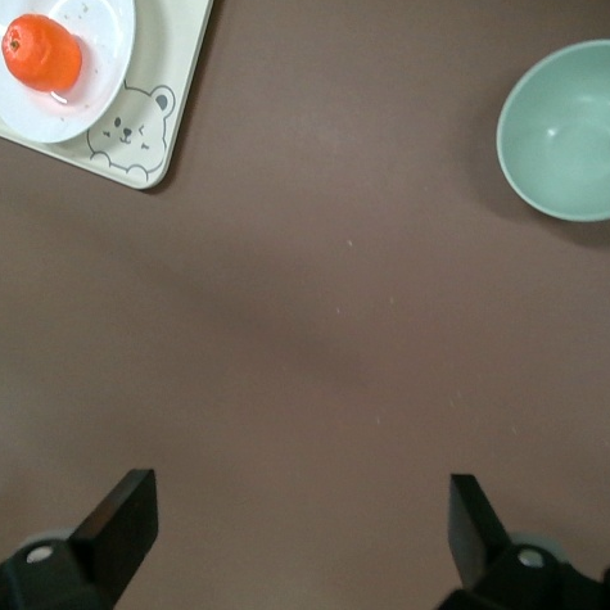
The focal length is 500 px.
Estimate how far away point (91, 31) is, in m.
0.551
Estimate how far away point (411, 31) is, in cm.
43.3
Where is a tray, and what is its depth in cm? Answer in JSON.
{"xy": [172, 19], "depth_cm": 51.8}
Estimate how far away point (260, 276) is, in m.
0.496
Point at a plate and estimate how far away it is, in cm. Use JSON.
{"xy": [100, 19], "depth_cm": 54.5}
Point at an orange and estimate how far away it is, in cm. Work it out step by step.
Position in the image: (41, 52)
Edge pixels: (26, 85), (57, 23)
Size in the image = √((57 - 26)² + (85 - 23)²) = 69 px
True size ≈ 7.4 cm
Distance = focal length × true size / size in the image = 500 × 7.4 / 69 = 53.6 cm
